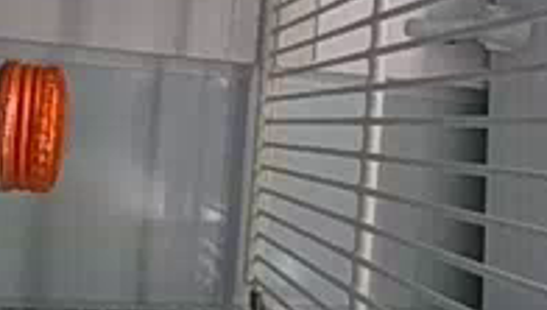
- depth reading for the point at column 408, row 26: 50.4cm
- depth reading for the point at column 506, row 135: 50.6cm
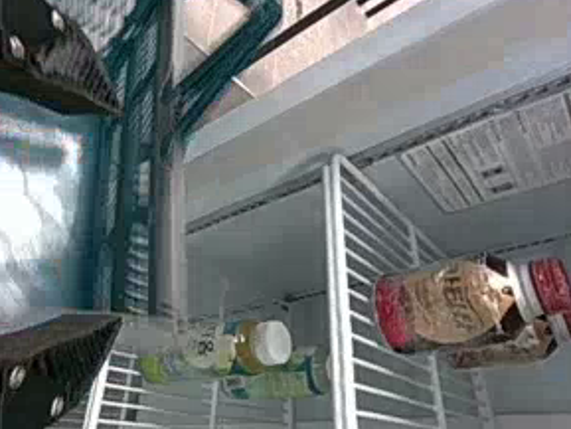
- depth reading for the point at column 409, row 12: 30.6cm
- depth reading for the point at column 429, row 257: 54.4cm
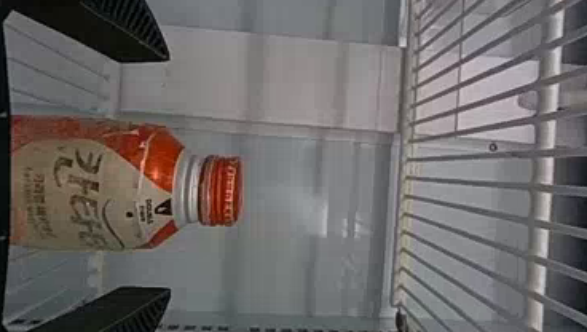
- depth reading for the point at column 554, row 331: 34.9cm
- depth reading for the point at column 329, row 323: 33.3cm
